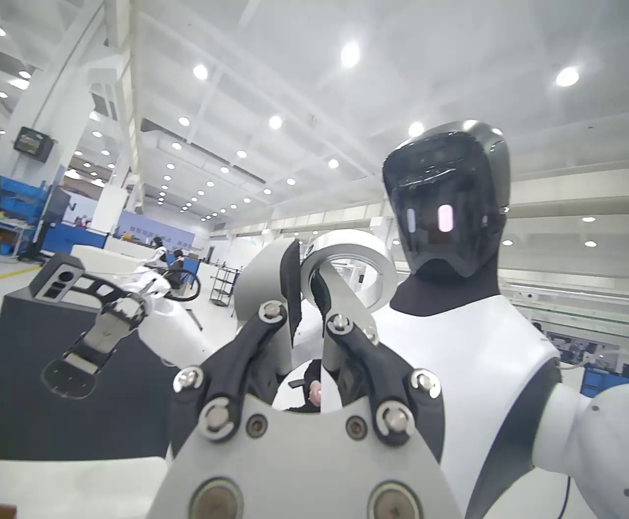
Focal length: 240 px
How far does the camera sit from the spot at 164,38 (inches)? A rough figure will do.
Looks like 154 in.
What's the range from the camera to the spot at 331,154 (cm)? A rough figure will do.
554 cm from the camera.
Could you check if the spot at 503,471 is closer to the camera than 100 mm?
no
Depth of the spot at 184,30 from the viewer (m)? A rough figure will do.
I'd estimate 3.61 m.
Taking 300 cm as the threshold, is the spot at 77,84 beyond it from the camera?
yes
